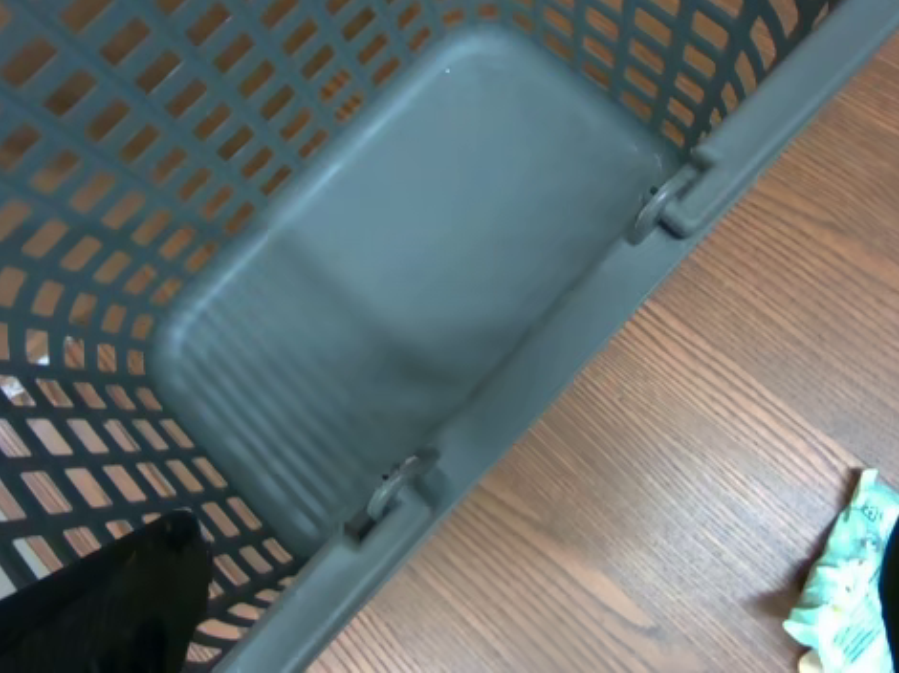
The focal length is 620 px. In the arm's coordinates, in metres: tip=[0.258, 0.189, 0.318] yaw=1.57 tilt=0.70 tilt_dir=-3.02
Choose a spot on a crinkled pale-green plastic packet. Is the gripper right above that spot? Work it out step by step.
Crinkled pale-green plastic packet: pixel (833, 624)
Going straight down, the gripper lands at: (564, 499)
Error right in the picture ≈ 0.150 m
Error up in the picture ≈ -0.066 m
Picture right, in the arm's axes = (cos(yaw), sin(yaw)) = (cos(1.57), sin(1.57)) = (0.001, 1.000)
Picture up, in the arm's axes = (-sin(yaw), cos(yaw)) = (-1.000, 0.001)
Move = error right * picture right + error up * picture up = 0.150 * (0.001, 1.000) + (-0.066) * (-1.000, 0.001) = (0.066, 0.150) m
New position = tip + move = (0.258, 0.189) + (0.066, 0.150) = (0.324, 0.339) m
Length of the move = sqrt(0.066^2 + 0.150^2) = 0.164 m
Lined up (within 0.02 m)? 0.164 >= 0.02, so no
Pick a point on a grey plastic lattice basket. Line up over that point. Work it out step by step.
Grey plastic lattice basket: pixel (303, 211)
Going straight down, the gripper lands at: (564, 499)
Error right in the picture ≈ -0.185 m
Error up in the picture ≈ 0.201 m
Picture right, in the arm's axes = (cos(yaw), sin(yaw)) = (cos(1.57), sin(1.57)) = (0.001, 1.000)
Picture up, in the arm's axes = (-sin(yaw), cos(yaw)) = (-1.000, 0.001)
Move = error right * picture right + error up * picture up = -0.185 * (0.001, 1.000) + 0.201 * (-1.000, 0.001) = (-0.201, -0.185) m
New position = tip + move = (0.258, 0.189) + (-0.201, -0.185) = (0.057, 0.004) m
Length of the move = sqrt((-0.201)^2 + (-0.185)^2) = 0.273 m
Lined up before moving (within 0.02 m)? 0.273 >= 0.02, so no
